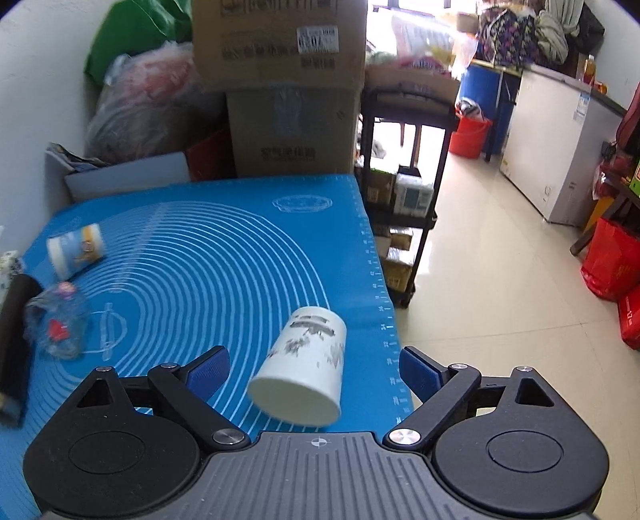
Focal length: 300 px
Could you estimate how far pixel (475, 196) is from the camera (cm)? Estimated at 140.9 centimetres.
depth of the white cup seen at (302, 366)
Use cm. 18.7 centimetres or so.
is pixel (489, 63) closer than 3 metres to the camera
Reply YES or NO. YES
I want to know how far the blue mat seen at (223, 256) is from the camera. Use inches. That's 14.2 inches.
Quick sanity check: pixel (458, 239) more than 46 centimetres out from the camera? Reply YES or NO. YES
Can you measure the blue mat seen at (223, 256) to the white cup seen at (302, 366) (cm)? The distance is about 22.1 centimetres.
